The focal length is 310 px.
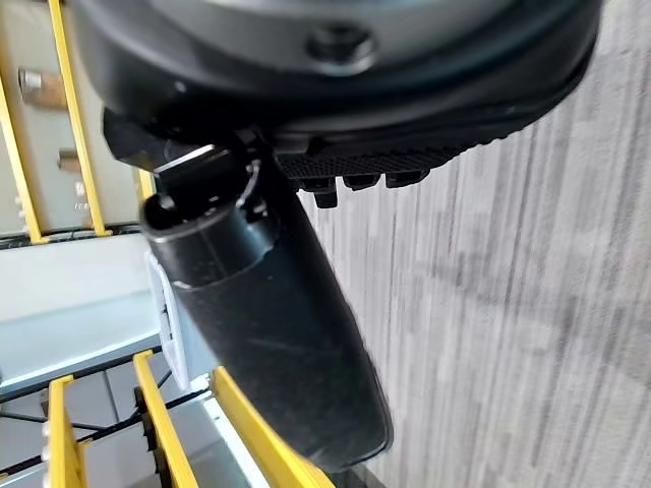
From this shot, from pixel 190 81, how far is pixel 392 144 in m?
0.04

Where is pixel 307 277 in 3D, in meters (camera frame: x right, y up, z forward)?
(-0.004, -0.005, 0.072)

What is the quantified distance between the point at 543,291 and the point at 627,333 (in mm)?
137

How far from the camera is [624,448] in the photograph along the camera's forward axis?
54.7 cm

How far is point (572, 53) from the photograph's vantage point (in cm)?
6.0

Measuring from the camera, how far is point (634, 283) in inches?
19.84

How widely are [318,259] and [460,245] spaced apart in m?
0.72

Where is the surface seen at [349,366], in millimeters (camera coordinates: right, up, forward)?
(6, -28, 76)

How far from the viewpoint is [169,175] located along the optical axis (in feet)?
0.22

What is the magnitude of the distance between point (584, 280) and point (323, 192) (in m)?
0.63

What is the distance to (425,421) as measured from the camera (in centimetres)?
90.9

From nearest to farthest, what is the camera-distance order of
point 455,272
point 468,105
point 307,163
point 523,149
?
point 468,105 < point 307,163 < point 523,149 < point 455,272

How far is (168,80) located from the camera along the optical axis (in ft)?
0.18

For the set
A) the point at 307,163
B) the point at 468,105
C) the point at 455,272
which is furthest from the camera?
the point at 455,272

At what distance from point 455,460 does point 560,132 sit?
841mm

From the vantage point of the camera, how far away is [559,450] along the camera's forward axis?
634 mm

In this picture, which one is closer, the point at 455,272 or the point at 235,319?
the point at 235,319

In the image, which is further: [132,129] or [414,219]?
[414,219]

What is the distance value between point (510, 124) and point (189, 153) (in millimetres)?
71

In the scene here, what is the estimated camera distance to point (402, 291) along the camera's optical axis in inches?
35.07

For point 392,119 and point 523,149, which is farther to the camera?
point 523,149

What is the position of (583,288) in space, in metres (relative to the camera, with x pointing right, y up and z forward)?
(0.471, -0.059, 0.559)

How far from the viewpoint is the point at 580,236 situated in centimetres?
54.9
